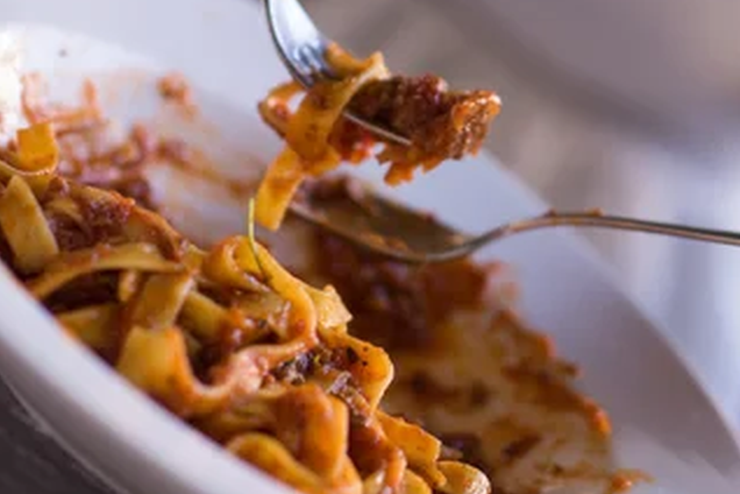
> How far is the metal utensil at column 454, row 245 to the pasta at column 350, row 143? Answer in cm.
4
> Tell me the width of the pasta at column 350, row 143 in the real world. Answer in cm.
4
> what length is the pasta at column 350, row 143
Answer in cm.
7
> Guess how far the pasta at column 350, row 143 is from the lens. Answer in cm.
63
